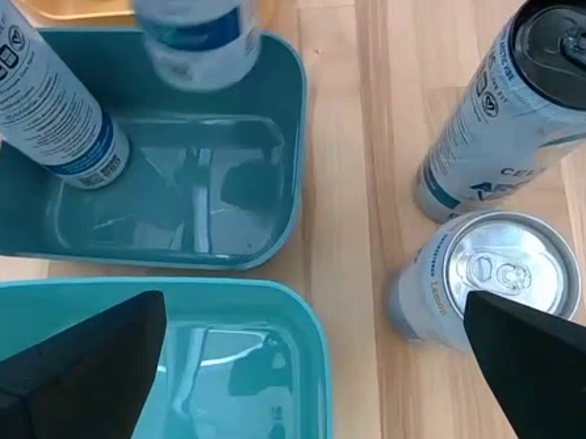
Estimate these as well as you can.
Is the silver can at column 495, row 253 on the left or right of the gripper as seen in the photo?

Right, judging by the image.

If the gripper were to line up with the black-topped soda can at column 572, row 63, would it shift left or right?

The black-topped soda can at column 572, row 63? right.

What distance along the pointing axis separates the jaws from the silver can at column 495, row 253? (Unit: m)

Approx. 0.064 meters.

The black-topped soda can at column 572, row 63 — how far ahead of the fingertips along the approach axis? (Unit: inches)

Close to 2.9 inches.

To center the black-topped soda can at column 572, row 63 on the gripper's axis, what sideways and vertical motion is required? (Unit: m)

Go 0.096 meters right and 0.063 meters up.

